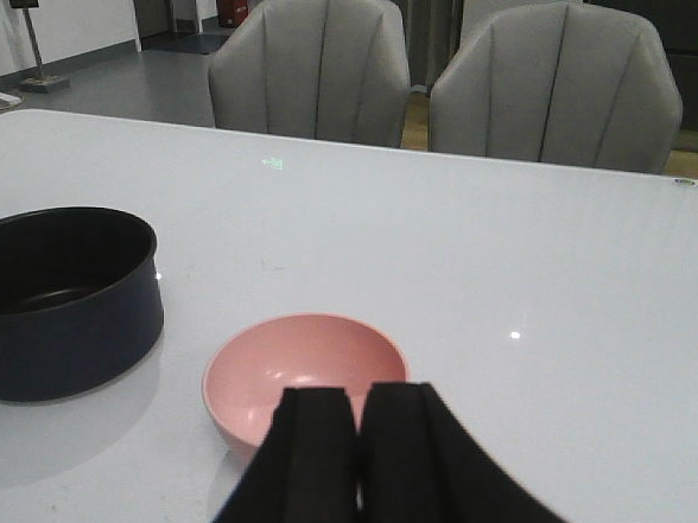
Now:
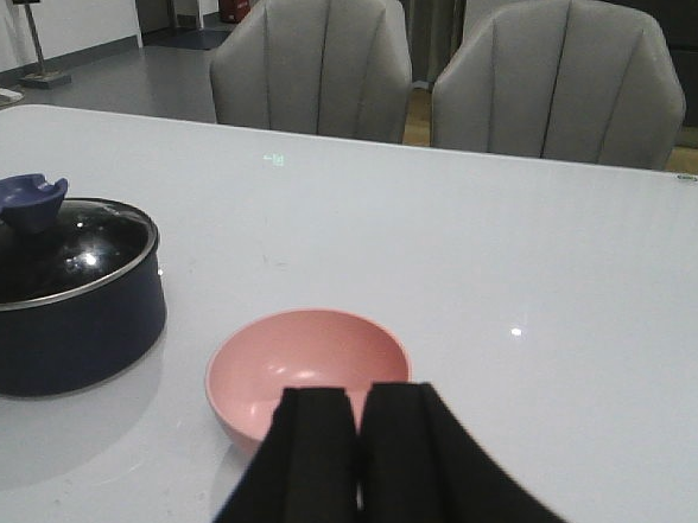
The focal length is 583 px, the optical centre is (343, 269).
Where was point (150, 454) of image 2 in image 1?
[147, 460]
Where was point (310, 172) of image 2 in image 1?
[308, 176]
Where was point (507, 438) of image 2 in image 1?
[505, 442]
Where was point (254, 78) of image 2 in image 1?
[253, 83]
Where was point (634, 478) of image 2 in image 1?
[633, 482]
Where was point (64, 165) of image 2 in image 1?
[63, 171]
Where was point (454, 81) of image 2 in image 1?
[451, 85]
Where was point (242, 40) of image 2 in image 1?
[241, 45]
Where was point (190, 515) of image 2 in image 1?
[187, 521]
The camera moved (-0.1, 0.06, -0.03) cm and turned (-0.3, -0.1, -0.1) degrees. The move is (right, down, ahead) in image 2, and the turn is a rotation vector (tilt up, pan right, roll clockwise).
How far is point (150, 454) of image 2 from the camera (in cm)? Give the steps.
Match in image 1: (147, 460)
Lens distortion: small
Corrected for the turn = (147, 460) rotated by (0.3, 0.1, 0.1) degrees = (148, 456)
Disparity in x = 148 - 150 = -2 px, too small to triangulate
Depth by eye ≈ 39.6 cm
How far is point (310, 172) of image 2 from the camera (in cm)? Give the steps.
Match in image 1: (308, 176)
Lens distortion: small
Corrected for the turn = (308, 176) rotated by (0.3, 0.1, 0.1) degrees = (309, 173)
Disparity in x = 309 - 310 = -1 px, too small to triangulate
Depth by eye ≈ 82.8 cm
